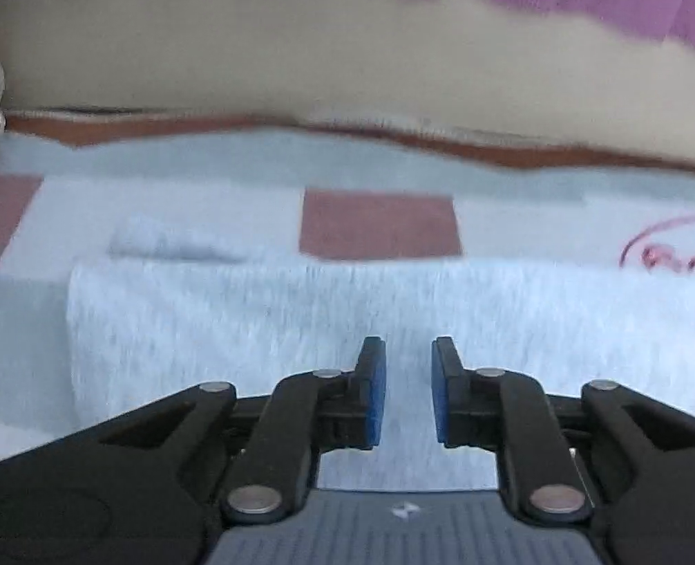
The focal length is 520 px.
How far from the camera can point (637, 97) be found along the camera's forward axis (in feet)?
0.924

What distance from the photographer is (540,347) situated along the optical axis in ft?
0.505

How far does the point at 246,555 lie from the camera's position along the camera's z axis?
55 mm

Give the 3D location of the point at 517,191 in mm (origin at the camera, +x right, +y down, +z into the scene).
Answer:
(71, -38, 207)

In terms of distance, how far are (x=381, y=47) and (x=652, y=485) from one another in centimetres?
26.3

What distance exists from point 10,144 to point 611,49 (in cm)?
33.8

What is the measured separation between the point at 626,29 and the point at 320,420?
0.290 meters

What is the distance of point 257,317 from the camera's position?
0.157 meters

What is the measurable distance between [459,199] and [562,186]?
0.171 ft

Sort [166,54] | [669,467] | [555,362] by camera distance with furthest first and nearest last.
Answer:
[166,54] > [555,362] > [669,467]

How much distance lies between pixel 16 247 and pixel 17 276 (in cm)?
1.5

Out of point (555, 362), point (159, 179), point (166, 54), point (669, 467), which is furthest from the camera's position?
point (166, 54)

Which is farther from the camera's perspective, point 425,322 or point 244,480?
point 425,322

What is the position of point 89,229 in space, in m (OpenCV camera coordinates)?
(-0.098, -0.018, 0.177)

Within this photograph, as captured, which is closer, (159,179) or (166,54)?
(159,179)

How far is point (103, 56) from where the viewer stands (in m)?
0.261

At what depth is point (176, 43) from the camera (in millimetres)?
261

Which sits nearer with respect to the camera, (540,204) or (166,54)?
(540,204)

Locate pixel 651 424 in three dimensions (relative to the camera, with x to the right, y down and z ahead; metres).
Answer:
(0.053, 0.027, 0.079)

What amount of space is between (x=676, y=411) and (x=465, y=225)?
0.124 metres

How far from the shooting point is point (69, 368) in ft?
0.470

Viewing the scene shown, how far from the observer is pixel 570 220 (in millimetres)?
198

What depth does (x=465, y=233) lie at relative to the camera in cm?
19.0
